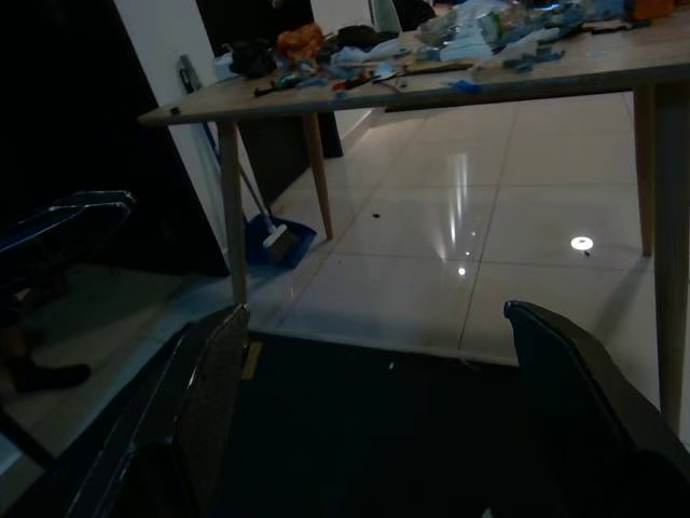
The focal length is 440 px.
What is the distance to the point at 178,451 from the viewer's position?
0.226ft

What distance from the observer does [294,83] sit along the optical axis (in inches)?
34.69

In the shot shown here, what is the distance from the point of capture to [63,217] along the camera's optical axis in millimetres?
208

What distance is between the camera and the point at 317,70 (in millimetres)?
925

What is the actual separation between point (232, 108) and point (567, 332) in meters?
0.859

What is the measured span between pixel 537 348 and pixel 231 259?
1.089 metres

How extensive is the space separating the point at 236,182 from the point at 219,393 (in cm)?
100.2

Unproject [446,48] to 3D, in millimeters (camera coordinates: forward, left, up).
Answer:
(756, -176, 354)

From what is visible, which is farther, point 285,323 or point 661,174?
point 285,323

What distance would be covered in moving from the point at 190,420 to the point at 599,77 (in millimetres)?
639

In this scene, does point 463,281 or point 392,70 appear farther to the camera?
point 463,281

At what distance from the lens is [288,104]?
78.8 cm

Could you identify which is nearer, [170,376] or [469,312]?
[170,376]

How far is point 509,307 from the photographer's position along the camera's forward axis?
11.6 centimetres

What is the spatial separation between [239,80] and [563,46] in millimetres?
719

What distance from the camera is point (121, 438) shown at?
6.7 cm

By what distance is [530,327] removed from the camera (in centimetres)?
9.9

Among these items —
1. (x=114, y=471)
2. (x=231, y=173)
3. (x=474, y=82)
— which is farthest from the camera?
(x=231, y=173)

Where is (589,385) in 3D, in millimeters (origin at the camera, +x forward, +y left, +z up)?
(76, -42, -23)

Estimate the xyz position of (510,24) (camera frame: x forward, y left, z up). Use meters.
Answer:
(0.792, -0.300, 0.415)

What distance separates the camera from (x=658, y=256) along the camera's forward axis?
27.25 inches

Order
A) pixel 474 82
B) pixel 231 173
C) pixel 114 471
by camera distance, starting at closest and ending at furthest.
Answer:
pixel 114 471, pixel 474 82, pixel 231 173
